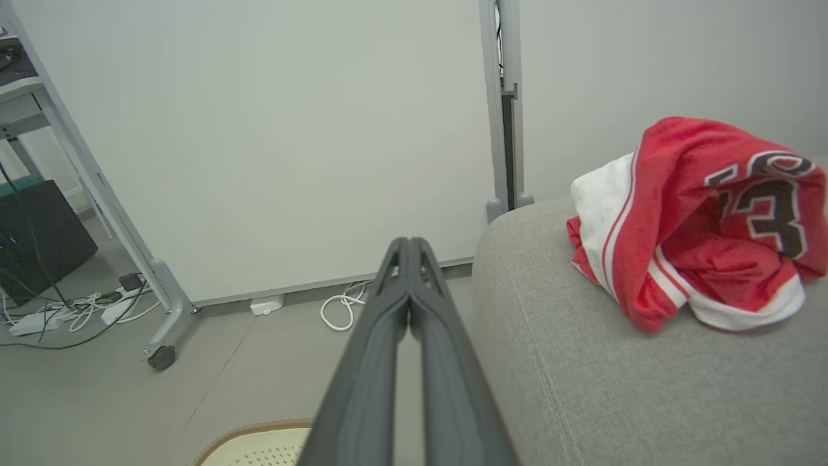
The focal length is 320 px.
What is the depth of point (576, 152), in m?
0.731
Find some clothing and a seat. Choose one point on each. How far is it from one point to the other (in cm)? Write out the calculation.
Clothing: at (701, 223), depth ≈ 23.7 cm
Seat: at (582, 362), depth ≈ 24.5 cm
Offset in the image plane ≈ 14.3 cm
Depth offset = 24.5 - 23.7 = 0.8 cm
Total distance = √(offset in the image plane² + depth offset²) = √(14.3² + 0.8²) = 14.3 cm
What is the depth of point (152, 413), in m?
0.707
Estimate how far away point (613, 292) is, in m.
0.255
